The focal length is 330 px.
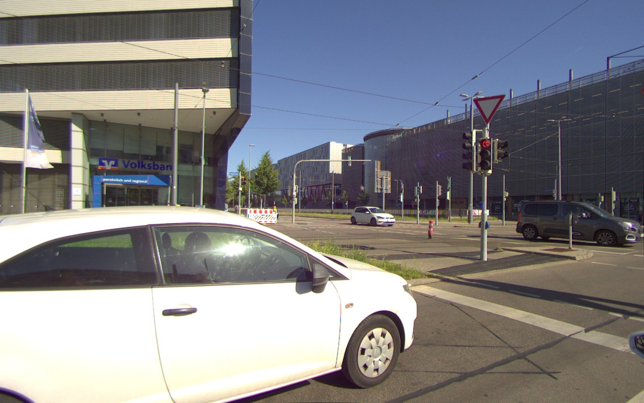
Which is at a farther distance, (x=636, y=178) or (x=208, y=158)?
(x=636, y=178)

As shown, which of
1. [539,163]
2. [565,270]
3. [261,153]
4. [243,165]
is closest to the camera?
[565,270]

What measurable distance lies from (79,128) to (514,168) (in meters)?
69.0

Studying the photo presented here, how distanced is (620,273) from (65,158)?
118ft

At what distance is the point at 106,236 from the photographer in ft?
6.64

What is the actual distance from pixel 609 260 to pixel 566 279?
372 centimetres

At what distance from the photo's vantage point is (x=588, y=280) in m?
6.49

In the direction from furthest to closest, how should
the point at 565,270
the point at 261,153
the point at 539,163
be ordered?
the point at 539,163, the point at 261,153, the point at 565,270

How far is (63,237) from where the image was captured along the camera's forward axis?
1.87m

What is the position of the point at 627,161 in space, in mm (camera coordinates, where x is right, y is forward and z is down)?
(45799, 49901, -6207)

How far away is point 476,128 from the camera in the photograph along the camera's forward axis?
9.12 m

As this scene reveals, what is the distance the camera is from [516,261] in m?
8.47

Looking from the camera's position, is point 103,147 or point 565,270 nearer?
point 565,270

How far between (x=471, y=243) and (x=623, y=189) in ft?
183

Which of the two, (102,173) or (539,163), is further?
(539,163)

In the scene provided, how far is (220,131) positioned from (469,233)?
2590cm

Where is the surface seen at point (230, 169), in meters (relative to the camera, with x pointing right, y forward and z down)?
(-6.40, 22.57, -2.24)

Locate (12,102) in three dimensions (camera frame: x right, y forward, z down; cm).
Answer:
(-2478, 2626, -772)

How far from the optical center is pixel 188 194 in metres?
37.1

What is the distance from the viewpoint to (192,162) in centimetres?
3284

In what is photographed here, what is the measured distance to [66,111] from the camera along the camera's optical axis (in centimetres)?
2698

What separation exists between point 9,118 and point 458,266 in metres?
36.0

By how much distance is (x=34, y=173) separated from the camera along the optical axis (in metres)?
29.1
